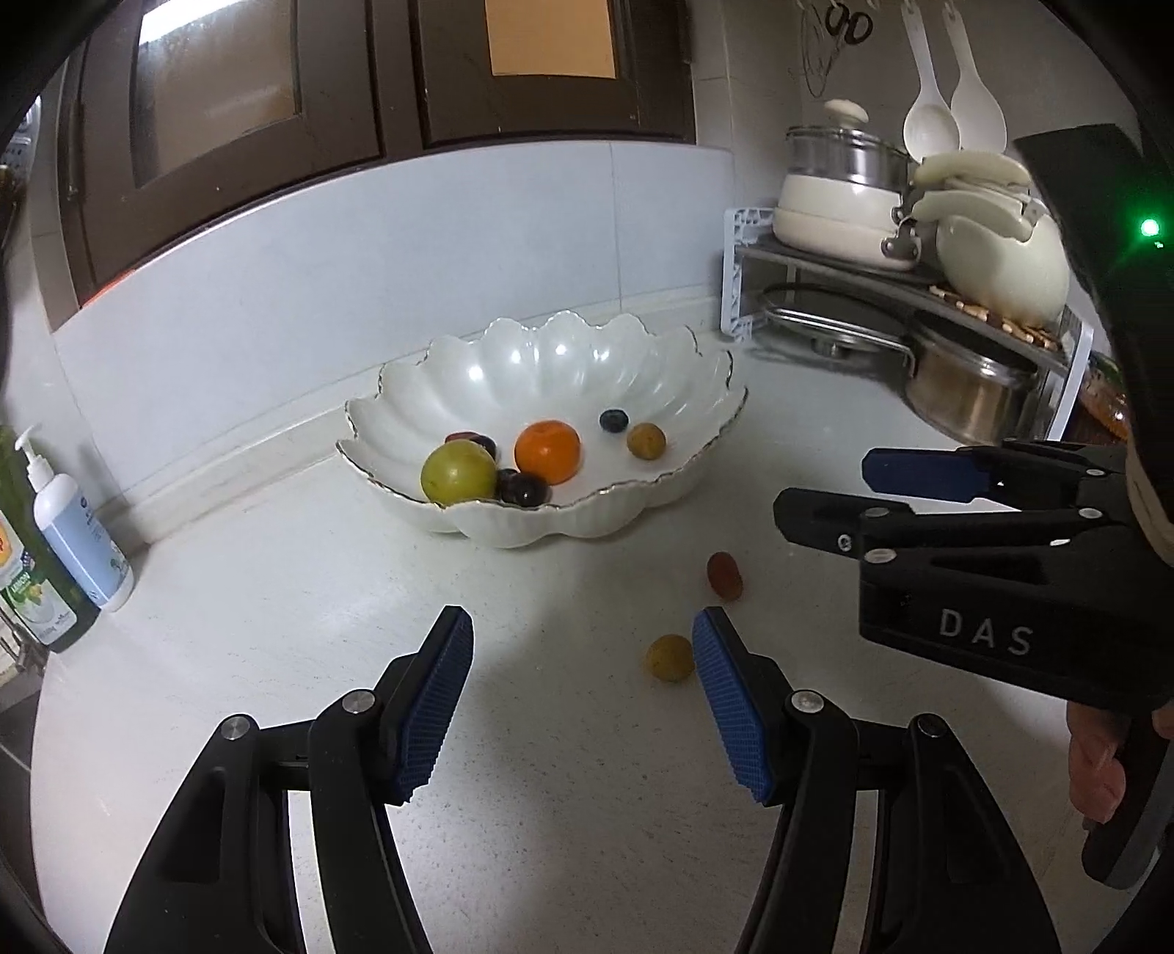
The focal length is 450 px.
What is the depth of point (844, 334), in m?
0.375
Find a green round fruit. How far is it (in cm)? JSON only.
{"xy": [458, 472], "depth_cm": 26.1}
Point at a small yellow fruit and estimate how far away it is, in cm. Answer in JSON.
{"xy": [670, 657], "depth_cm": 19.3}
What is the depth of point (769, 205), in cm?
49.5
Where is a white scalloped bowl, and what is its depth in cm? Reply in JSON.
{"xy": [569, 369], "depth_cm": 41.3}
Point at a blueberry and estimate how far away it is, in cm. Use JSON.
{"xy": [613, 422], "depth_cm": 34.9}
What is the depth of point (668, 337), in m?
0.369
